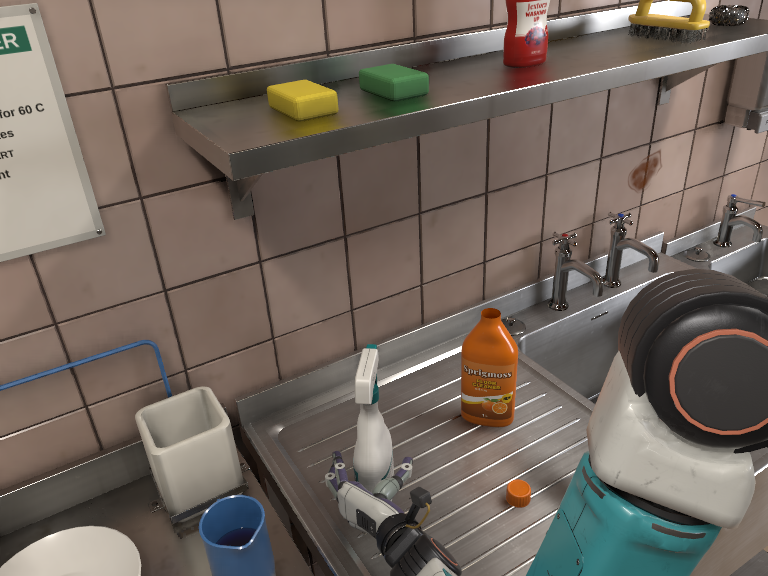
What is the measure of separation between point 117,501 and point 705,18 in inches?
59.68

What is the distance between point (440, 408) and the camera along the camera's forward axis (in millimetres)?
1266

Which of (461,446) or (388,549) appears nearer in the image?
(388,549)

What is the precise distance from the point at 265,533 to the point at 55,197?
0.556 m

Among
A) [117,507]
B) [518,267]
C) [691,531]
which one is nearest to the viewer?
[691,531]

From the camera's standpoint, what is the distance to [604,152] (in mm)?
1494

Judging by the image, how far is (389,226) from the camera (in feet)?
4.114

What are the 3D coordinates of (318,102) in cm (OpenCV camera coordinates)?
(-8.7, -24.7, 86.4)

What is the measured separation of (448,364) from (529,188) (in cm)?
42.1

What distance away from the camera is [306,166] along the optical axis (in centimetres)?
110.7

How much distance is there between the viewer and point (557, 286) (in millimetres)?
1509

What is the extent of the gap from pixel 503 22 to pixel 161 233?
28.41 inches

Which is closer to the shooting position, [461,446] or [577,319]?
[461,446]

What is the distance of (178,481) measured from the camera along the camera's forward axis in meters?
1.031

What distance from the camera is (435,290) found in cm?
139.0

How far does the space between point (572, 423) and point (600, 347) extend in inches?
18.32

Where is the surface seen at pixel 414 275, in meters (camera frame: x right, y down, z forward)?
(0.063, -0.026, 1.340)

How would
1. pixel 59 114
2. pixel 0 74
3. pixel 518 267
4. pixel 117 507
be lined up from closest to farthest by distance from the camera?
pixel 0 74
pixel 59 114
pixel 117 507
pixel 518 267

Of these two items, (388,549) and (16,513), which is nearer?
(388,549)

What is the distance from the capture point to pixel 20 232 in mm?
909

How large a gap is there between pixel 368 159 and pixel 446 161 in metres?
0.178

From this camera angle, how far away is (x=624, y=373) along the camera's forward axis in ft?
1.381

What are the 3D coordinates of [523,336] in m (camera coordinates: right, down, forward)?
(0.312, 0.108, 1.450)
